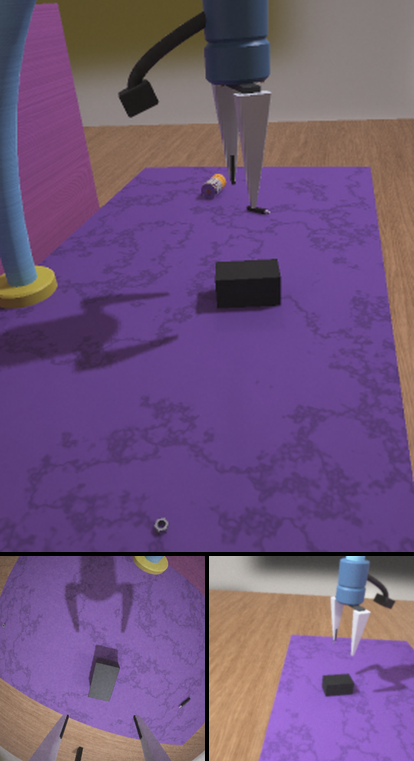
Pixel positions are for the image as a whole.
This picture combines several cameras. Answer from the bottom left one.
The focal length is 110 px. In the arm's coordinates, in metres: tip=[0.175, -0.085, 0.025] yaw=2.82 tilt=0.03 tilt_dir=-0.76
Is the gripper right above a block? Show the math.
Block: at (103, 679)
Going straight down, the gripper lands at: (102, 682)
Error right in the picture: about 0.001 m
Error up in the picture: about 0.008 m
Picture right, in the arm's axes = (cos(yaw), sin(yaw)) = (cos(2.82), sin(2.82)) = (-0.949, 0.316)
Picture up, in the arm's axes = (-sin(yaw), cos(yaw)) = (-0.316, -0.949)
Move = error right * picture right + error up * picture up = 0.001 * (-0.949, 0.316) + 0.008 * (-0.316, -0.949) = (-0.003, -0.007) m
Target = tip + move = (0.175, -0.085) + (-0.003, -0.007) = (0.172, -0.092) m
Length of the move = sqrt((-0.003)^2 + (-0.007)^2) = 0.008 m
Lined up (within 0.02 m)? 0.008 < 0.02, so yes
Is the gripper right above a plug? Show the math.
Plug: at (184, 702)
Going straight down, the gripper lands at: (102, 682)
Error right in the picture: about 0.268 m
Error up in the picture: about -0.094 m
Picture right, in the arm's axes = (cos(yaw), sin(yaw)) = (cos(2.82), sin(2.82)) = (-0.949, 0.316)
Picture up, in the arm's axes = (-sin(yaw), cos(yaw)) = (-0.316, -0.949)
Move = error right * picture right + error up * picture up = 0.268 * (-0.949, 0.316) + (-0.094) * (-0.316, -0.949) = (-0.225, 0.174) m
Target = tip + move = (0.175, -0.085) + (-0.225, 0.174) = (-0.050, 0.089) m
Length of the move = sqrt((-0.225)^2 + 0.174^2) = 0.284 m
Lined up (within 0.02 m)? 0.284 >= 0.02, so no
